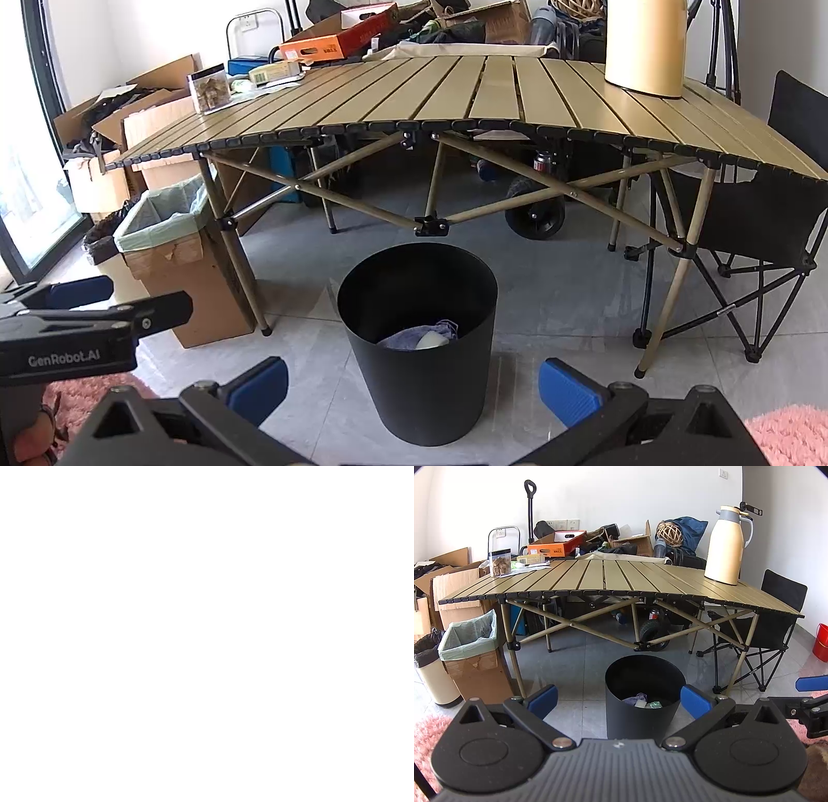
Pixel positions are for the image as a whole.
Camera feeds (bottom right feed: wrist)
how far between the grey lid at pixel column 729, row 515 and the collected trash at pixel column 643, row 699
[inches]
30.0

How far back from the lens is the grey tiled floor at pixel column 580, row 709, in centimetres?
72.5

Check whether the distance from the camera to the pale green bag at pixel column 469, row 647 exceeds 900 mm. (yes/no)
no

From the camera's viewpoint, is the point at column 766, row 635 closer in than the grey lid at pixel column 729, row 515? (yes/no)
no

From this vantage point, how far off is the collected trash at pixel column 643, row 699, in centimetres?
63.3

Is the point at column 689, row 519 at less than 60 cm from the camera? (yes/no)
no

